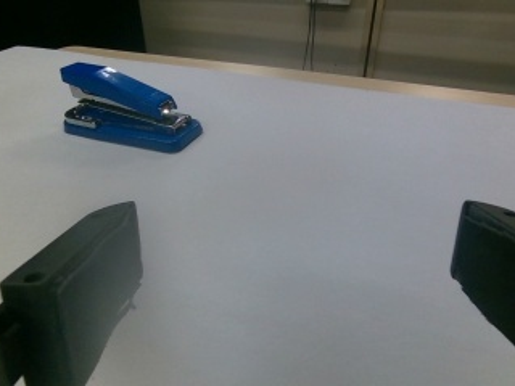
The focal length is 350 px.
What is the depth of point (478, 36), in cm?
123.0
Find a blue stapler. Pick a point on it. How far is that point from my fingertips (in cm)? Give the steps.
Where the fingertips would meet: at (292, 219), depth ≈ 11.2 cm
Blue stapler: at (124, 114), depth ≈ 31.1 cm
Ahead = object depth − fingertip depth = 31.1 − 11.2 = 19.9 cm
Right of the fingertips ≈ -13.4 cm
Down from the fingertips ≈ -7.8 cm
Straight-line distance = √(ahead² + right² + down²) = √(19.9² + (-13.4)² + (-7.8)²) = 25.2 cm
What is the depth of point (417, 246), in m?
0.205
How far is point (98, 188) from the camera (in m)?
0.258
